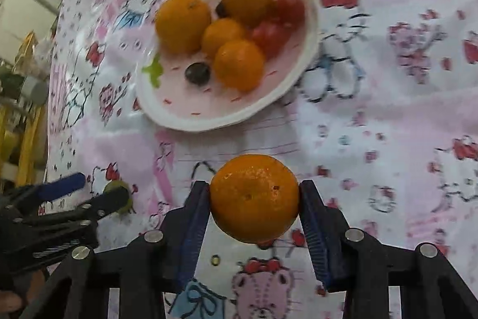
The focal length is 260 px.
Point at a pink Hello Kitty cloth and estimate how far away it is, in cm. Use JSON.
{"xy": [440, 115], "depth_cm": 15.4}
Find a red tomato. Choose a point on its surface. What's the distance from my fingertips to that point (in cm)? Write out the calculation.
Where the fingertips would meet: at (256, 193), depth ≈ 12.9 cm
Red tomato: at (269, 35), depth ≈ 21.2 cm
Forward = object depth - fingertip depth = 21.2 - 12.9 = 8.3 cm
Right of the fingertips ≈ 1.3 cm
Down from the fingertips ≈ -11.2 cm
Straight-line distance = √(forward² + right² + down²) = √(8.3² + 1.3² + (-11.2)²) = 14.0 cm
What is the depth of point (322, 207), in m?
0.093
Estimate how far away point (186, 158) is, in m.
0.221
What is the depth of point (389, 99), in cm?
17.2
